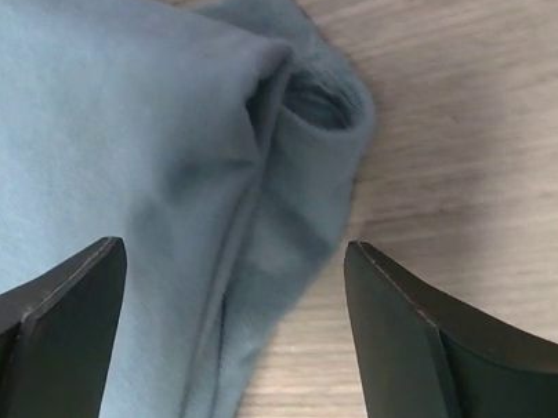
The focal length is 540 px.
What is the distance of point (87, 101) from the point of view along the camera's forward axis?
0.152 m

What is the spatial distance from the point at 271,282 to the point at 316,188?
3.1 cm

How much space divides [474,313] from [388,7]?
7.9cm

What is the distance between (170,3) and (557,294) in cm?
13.1

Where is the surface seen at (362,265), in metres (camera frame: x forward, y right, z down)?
(0.136, 0.020, 0.014)

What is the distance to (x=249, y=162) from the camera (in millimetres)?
145

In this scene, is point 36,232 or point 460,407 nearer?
point 460,407

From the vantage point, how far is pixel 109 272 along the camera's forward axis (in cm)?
13.4

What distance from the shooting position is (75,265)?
11.9 centimetres

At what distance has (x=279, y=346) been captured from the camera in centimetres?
17.1

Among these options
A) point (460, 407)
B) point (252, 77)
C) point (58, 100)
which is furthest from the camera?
point (58, 100)

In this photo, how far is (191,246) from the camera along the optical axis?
0.154 meters

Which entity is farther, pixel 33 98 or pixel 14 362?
pixel 33 98

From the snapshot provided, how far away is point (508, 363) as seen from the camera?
0.229ft

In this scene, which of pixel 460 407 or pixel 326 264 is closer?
pixel 460 407

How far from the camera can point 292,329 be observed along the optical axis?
168 millimetres

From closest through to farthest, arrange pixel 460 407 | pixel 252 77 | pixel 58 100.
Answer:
pixel 460 407, pixel 252 77, pixel 58 100

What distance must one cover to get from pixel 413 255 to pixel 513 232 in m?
0.025

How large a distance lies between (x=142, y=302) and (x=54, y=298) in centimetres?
6.6

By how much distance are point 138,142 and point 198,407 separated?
8.6cm

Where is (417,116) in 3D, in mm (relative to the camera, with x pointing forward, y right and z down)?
(140, 35, -24)

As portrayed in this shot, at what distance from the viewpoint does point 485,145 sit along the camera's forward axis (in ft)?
0.448

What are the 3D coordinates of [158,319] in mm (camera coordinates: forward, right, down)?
(162, -37, 33)
